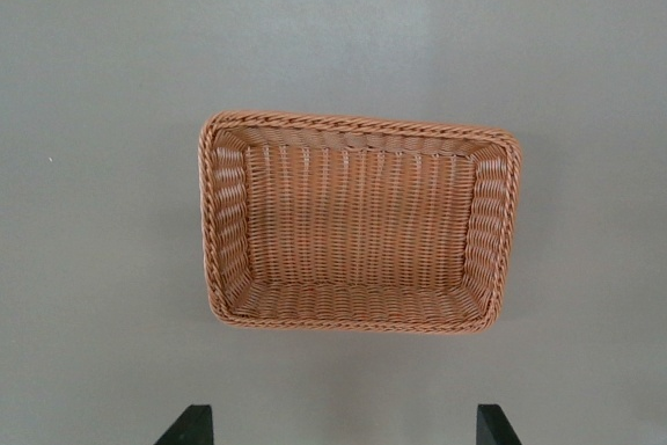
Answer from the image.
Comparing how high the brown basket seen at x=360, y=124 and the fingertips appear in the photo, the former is higher.
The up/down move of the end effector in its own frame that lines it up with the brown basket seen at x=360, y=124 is 160 millimetres up.
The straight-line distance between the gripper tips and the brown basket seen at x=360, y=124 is 356 millimetres.
